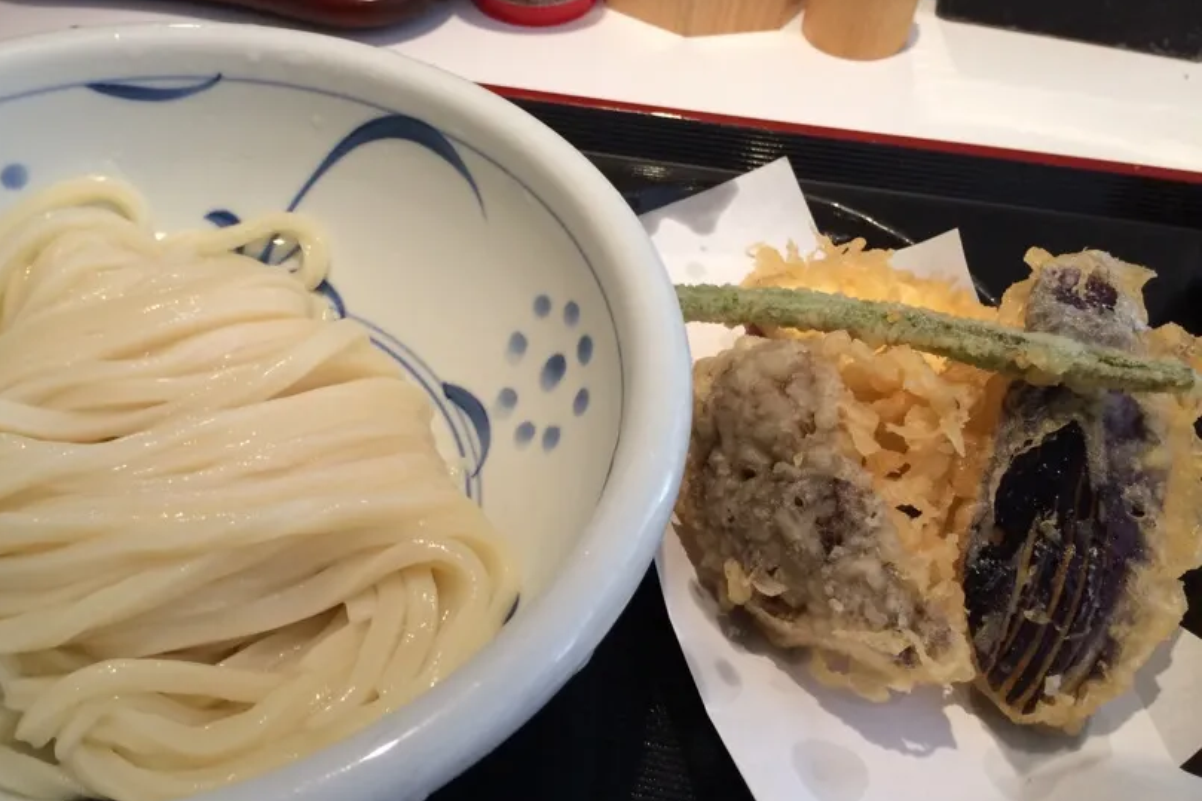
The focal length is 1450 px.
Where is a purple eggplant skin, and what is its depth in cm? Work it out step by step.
Pixel: (1061, 514)
Opposite edges: (1034, 720), (1101, 260)
Apparent size = √((1101 − 1034)² + (720 − 260)²) = 465 px
Physical size ≈ 10.5 cm
Depth = focal length × physical size / apparent size = 1450 × 10.5 / 465 = 32.7 cm
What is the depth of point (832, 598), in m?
0.328
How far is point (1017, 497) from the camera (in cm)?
33.2
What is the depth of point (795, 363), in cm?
34.5
